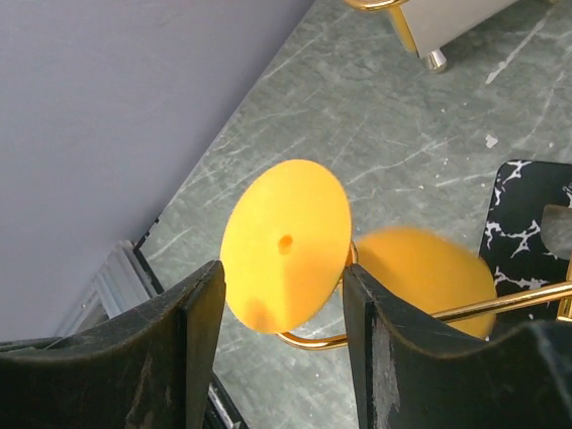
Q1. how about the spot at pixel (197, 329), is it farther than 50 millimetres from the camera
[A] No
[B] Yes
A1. [B] Yes

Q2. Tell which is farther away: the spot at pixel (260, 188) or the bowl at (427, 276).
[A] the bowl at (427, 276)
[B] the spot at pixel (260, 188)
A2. [A] the bowl at (427, 276)

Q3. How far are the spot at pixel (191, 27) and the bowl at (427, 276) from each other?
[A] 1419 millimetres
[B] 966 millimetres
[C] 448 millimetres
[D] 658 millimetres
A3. [C] 448 millimetres

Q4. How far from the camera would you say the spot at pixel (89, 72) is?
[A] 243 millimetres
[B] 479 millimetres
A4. [B] 479 millimetres

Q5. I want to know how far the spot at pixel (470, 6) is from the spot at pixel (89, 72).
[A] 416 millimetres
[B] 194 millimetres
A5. [A] 416 millimetres

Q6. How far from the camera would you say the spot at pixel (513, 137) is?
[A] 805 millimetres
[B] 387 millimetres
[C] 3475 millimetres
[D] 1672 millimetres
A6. [B] 387 millimetres

